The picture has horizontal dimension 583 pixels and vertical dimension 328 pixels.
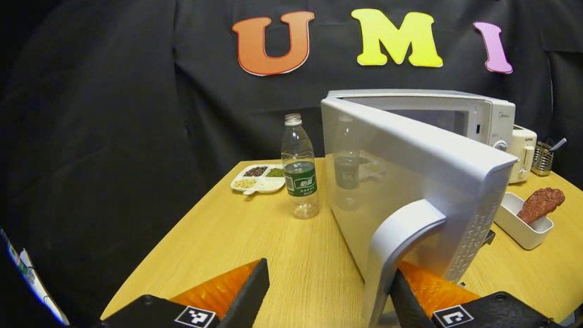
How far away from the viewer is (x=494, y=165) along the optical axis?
6.7cm

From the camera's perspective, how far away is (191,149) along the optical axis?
802mm

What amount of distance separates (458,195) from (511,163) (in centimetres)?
3.4

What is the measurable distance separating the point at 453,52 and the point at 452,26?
148mm

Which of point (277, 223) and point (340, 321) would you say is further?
point (277, 223)

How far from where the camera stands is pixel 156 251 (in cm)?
34.4

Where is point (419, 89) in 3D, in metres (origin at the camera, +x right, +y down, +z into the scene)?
(0.444, -0.310, 0.664)

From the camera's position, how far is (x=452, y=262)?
0.088 m

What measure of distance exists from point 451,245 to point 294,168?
12.13 inches

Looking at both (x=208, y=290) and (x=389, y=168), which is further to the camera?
(x=389, y=168)

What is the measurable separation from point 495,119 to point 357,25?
60.5 cm

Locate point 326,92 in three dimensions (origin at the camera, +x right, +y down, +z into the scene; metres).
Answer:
(0.113, -0.275, 0.714)

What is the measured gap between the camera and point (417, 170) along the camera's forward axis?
11.6 centimetres

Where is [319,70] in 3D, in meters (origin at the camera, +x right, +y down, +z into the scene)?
(0.085, -0.362, 0.695)

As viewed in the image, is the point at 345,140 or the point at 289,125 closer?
the point at 345,140

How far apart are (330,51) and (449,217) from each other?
751 mm

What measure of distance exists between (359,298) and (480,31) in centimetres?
110.8

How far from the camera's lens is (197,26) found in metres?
0.658

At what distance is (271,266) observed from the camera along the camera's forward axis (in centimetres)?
30.4

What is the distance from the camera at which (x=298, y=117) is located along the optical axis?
14.65 inches

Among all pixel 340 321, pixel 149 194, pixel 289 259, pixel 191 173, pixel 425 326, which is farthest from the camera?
pixel 191 173

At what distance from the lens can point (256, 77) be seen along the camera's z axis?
0.719 metres

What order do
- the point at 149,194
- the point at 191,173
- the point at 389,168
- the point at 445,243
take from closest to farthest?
the point at 445,243 < the point at 389,168 < the point at 149,194 < the point at 191,173
